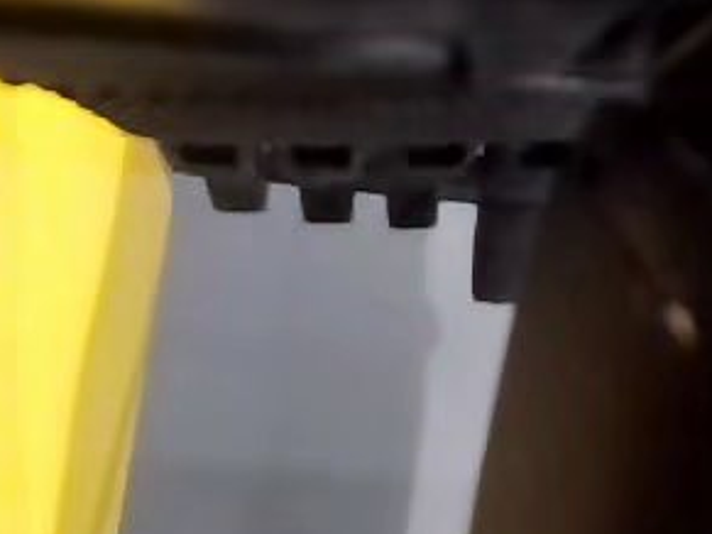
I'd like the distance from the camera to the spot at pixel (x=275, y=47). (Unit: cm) 5.2 centimeters from the camera.
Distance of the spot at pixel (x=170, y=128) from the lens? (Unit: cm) 7.8 centimeters from the camera.
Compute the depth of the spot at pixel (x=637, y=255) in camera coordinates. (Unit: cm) 4.9 centimeters.
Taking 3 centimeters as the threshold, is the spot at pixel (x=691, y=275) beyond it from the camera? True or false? true
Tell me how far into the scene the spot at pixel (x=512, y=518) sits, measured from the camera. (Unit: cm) Maybe 6.4 centimeters.
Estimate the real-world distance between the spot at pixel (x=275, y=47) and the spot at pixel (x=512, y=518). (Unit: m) Roughly 0.044 meters.
